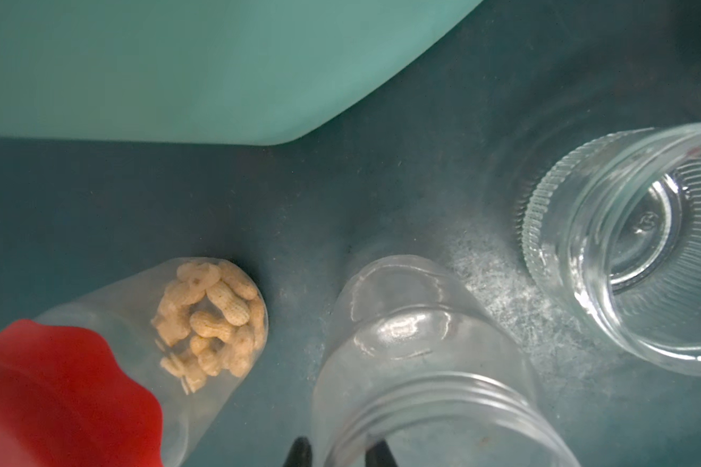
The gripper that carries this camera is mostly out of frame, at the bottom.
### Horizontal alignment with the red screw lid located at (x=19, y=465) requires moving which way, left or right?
Left.

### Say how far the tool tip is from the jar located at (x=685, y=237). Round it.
Approximately 7 in.

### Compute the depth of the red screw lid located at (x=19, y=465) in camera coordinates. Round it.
Approximately 3 in.

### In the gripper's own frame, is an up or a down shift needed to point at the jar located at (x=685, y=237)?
Up.

